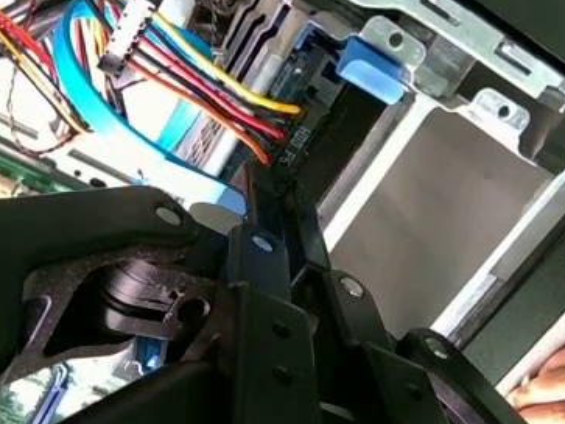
**Tell me how far into the scene the surface at <528, 367> sits, measured from the camera. In centimetres, please.**
42.1cm

**Tell me how far into the scene the surface at <355, 180> sits, measured from the camera. In centimetres, please.**
17.6cm

**Tell me how far into the scene the surface at <263, 231> sits, measured from the camera. In centimetres, please.**
12.9cm

**Tell me how far into the scene the surface at <293, 270> sits, measured from the camera. In centimetres, please.**
13.2cm

**Tell me how far into the scene the surface at <196, 133> sits, measured from the camera. In centimetres, please.**
22.3cm

**Tell me how far into the scene the surface at <425, 208> sits, measured from the camera. In centimetres, please.**
26.0cm

**Estimate the camera's range to the surface at <270, 363>. In centimetres, please.**
8.4cm

**Judging from the image, how far is the surface at <196, 133> from the surface at <293, 270> (centimetres)?**
10.6cm

